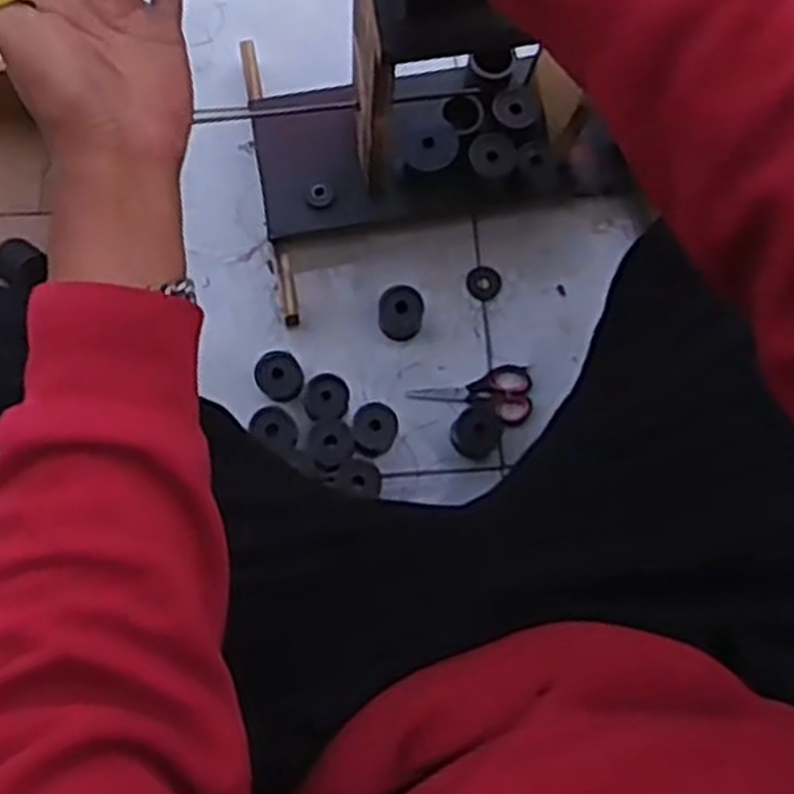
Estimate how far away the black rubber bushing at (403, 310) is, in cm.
94.1
